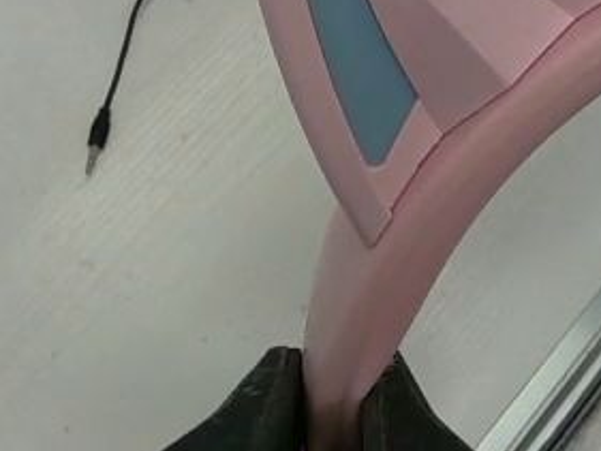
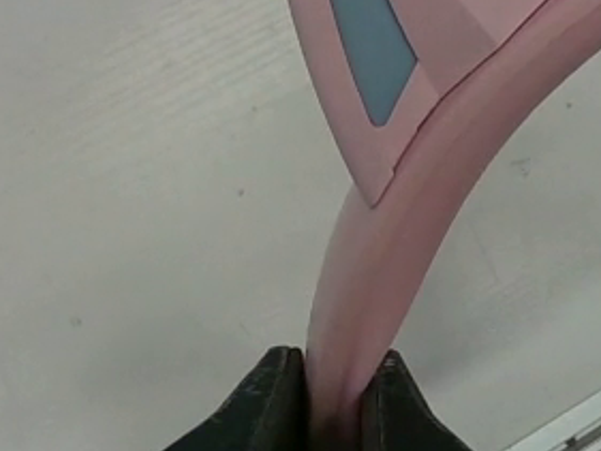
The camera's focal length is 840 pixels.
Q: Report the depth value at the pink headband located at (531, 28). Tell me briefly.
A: Looks like 106 millimeters.
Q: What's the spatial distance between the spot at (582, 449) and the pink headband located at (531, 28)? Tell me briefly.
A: 326 millimeters
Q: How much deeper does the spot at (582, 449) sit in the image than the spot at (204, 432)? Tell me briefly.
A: 283 millimeters farther.
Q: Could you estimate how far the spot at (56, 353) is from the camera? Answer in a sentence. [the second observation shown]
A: The depth is 346 millimeters.
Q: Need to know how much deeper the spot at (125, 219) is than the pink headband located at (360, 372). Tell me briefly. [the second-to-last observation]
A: About 295 millimeters further away.
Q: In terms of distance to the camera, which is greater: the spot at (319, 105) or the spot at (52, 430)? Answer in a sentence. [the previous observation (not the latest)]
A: It's the spot at (52, 430).
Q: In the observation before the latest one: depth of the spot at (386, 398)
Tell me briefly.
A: 113 millimeters, roughly.
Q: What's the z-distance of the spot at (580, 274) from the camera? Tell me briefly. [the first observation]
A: Maybe 453 millimeters.
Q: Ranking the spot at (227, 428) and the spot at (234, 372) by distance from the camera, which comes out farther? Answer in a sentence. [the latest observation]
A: The spot at (234, 372) is deeper.
